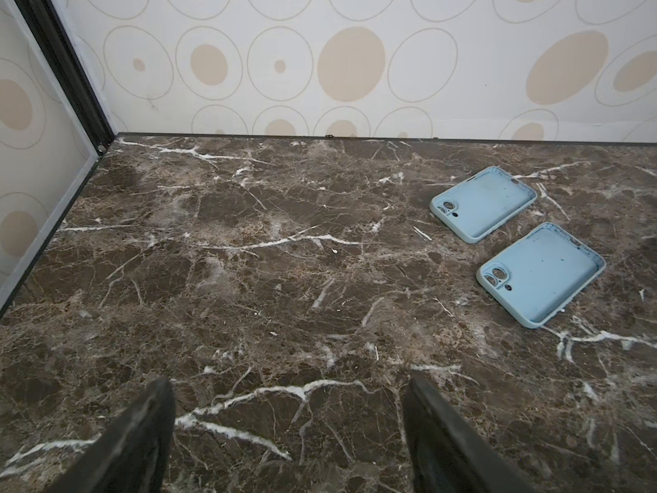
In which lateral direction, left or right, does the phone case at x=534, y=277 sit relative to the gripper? Right.
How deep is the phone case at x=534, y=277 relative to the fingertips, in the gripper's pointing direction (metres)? About 0.219 meters.
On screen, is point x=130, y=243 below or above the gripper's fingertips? Above.
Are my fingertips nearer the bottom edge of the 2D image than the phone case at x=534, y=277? Yes.
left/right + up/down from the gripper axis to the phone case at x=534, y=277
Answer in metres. Right 0.288 meters, down 0.119 meters.
